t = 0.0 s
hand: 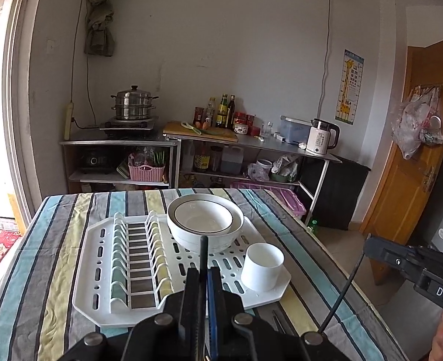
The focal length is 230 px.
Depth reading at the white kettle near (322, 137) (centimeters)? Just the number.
139
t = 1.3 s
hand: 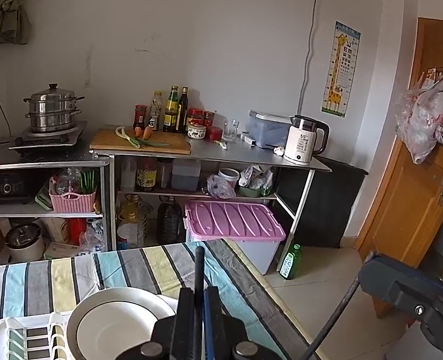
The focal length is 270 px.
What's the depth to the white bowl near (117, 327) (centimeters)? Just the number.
32
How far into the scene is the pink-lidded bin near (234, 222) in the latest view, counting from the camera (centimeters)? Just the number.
151
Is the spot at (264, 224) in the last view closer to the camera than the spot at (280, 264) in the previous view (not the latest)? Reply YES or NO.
NO.
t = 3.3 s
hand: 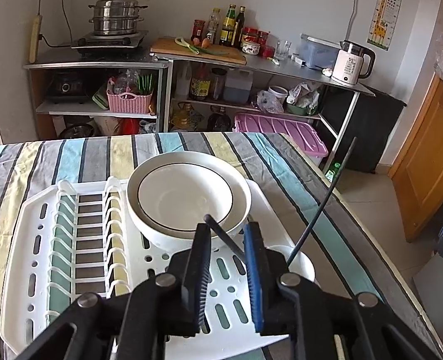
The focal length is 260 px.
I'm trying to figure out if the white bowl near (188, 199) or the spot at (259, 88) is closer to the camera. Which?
white bowl near (188, 199)
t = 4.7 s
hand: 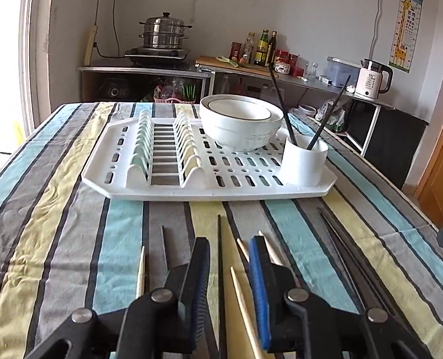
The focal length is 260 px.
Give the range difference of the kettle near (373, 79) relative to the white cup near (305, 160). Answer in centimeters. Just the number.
88
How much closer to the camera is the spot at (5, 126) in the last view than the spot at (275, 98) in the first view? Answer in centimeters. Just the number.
63
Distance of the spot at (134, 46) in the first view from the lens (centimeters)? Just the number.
140
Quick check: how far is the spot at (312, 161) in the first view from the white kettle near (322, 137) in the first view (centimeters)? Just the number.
44
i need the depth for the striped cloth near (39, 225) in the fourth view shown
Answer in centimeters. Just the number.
26
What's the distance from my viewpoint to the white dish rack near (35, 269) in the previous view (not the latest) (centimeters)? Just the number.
25
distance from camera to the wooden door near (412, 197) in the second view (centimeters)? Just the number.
143
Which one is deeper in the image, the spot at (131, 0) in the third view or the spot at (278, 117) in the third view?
spot at (278, 117) in the third view
